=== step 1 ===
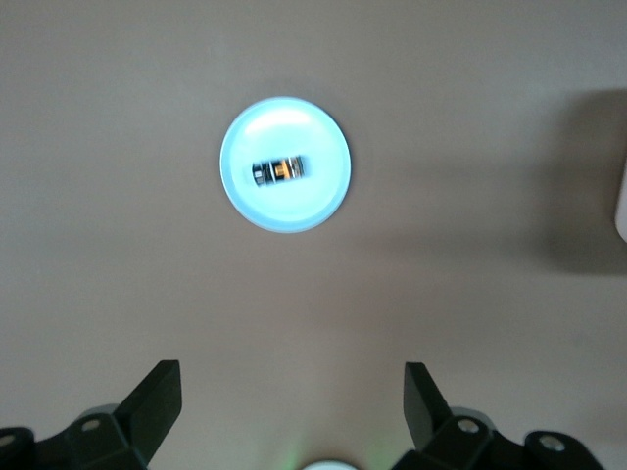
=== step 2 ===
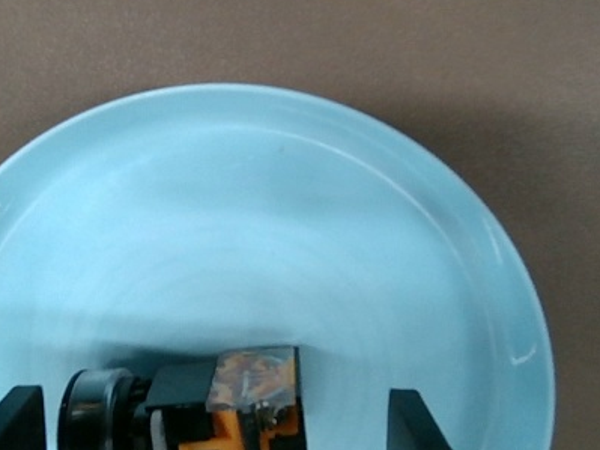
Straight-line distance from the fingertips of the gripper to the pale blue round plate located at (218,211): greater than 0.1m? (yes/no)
no
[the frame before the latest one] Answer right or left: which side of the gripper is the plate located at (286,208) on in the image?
left
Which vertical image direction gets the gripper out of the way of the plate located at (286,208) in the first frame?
down
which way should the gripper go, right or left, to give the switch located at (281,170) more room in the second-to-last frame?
right
